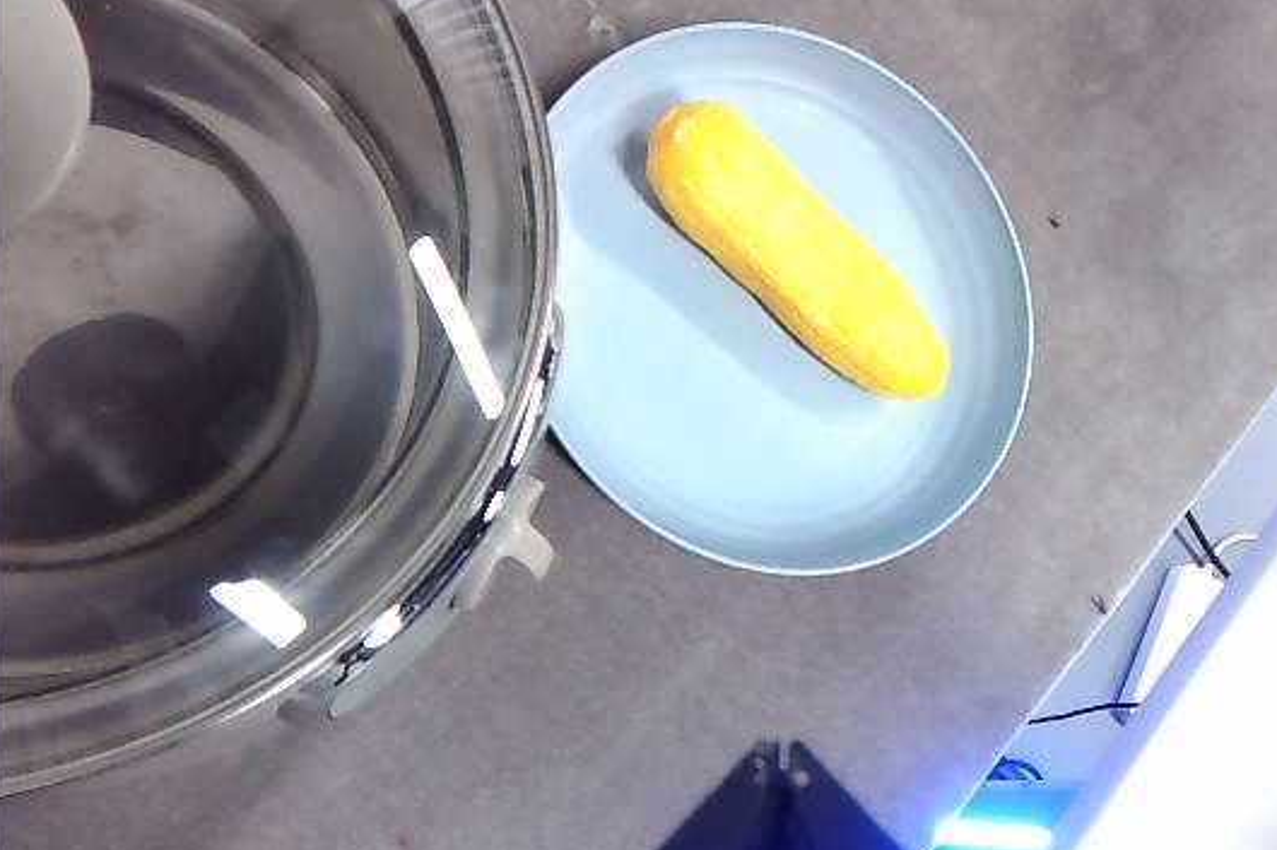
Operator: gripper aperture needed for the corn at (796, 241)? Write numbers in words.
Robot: Four centimetres.
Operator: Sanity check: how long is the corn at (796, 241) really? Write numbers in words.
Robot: Fourteen centimetres.
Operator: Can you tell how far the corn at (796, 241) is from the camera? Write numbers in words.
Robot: Thirty-eight centimetres.
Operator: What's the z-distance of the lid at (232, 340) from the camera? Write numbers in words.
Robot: Thirty-two centimetres.
